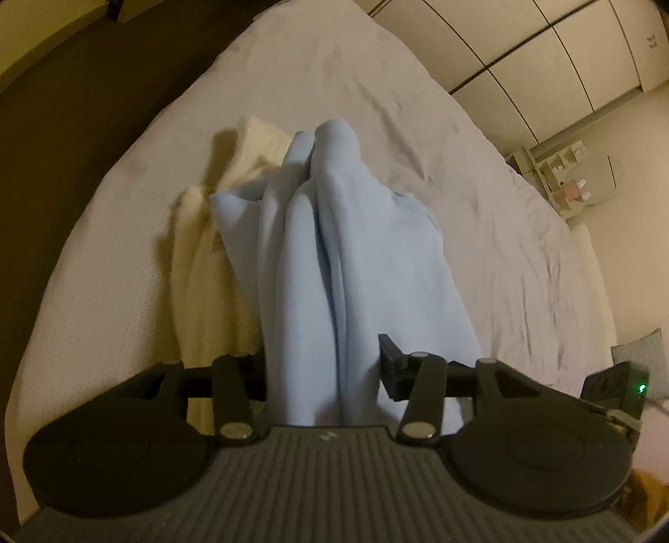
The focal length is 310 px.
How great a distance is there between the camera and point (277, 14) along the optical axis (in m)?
0.42

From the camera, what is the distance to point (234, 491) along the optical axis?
0.04m

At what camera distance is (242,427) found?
61mm

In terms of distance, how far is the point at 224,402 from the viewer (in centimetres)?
7.1

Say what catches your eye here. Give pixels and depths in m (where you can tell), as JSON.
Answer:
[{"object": "light blue garment", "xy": [343, 251]}, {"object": "white bed", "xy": [481, 209], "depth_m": 0.637}, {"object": "cream-coloured garment", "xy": [213, 267]}, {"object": "grey cushion", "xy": [640, 359]}]

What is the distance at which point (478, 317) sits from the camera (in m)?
0.44

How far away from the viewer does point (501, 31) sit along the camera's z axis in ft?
4.12

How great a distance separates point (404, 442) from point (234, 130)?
0.948 ft

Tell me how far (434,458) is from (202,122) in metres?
0.30

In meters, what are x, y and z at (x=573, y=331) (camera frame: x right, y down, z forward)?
(1.007, 0.261, 0.975)

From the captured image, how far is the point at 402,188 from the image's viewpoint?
0.42 m

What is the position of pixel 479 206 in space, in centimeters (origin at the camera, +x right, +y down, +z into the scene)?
(33.2, -14.0, 63.1)

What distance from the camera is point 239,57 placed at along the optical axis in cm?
31.5

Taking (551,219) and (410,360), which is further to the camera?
(551,219)

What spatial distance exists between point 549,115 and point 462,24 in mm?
1030

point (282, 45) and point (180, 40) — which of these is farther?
point (180, 40)

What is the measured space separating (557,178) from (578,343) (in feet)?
5.01

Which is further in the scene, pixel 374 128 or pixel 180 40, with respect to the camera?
pixel 180 40
